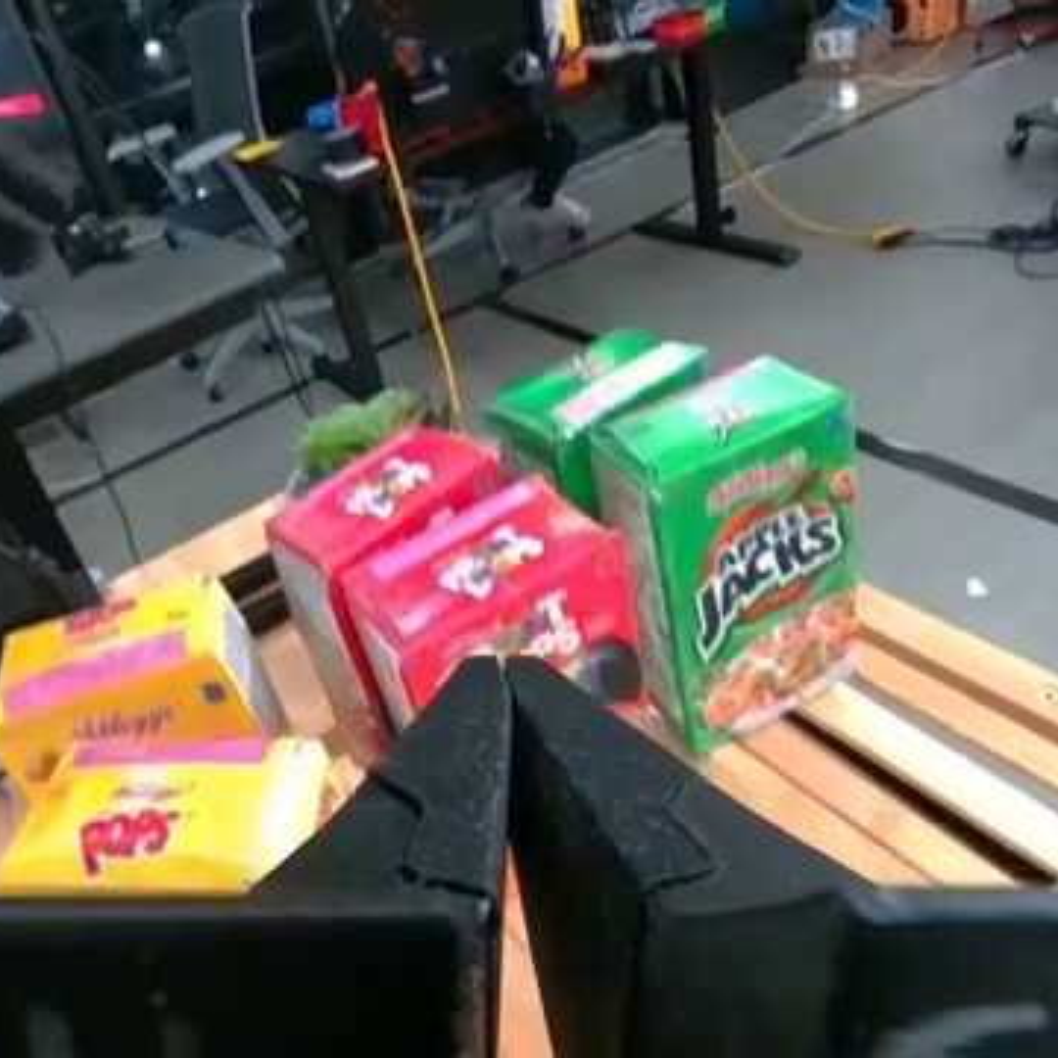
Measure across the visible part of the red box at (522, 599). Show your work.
Actual size ≈ 8.0 cm
Endpoints: (354, 618), (631, 588)
Size in the image = sqrt((631 - 354)^2 + (618 - 588)^2) = 279 px
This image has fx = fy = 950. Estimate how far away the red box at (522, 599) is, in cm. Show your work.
Depth = focal length * actual size / size in the image = 950 * 8.0 / 279 = 27.2 cm
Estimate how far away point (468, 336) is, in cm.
329.8
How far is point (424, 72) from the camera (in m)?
2.428
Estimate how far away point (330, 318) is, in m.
3.505
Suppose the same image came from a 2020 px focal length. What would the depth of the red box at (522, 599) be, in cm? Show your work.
Depth = focal length * actual size / size in the image = 2020 * 8.0 / 279 = 57.9 cm
